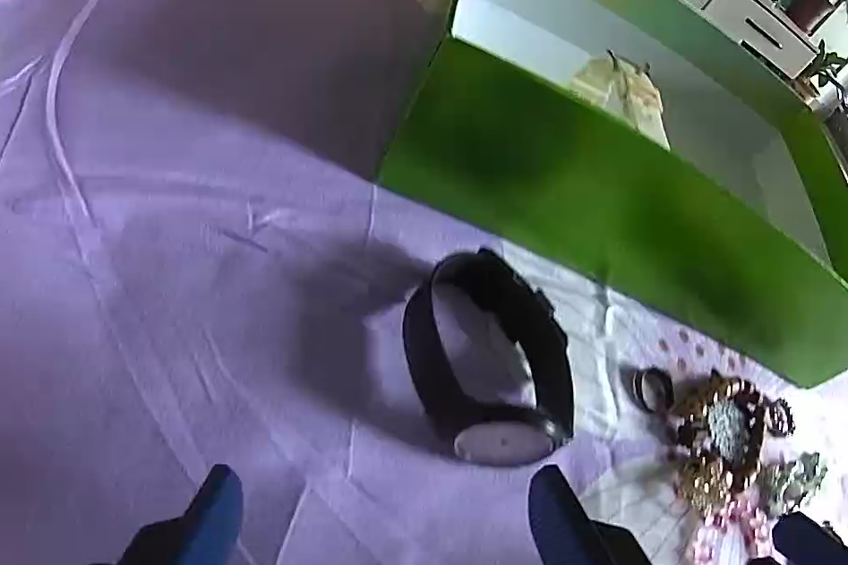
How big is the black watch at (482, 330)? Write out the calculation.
True span ≈ 7.2 cm
Edge pixels: (468, 253), (509, 465)
Span in the image = sqrt((509 - 468)^2 + (465 - 253)^2) = 216 px
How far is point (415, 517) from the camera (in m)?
0.156
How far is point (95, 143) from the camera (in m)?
0.173
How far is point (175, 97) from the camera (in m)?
0.193
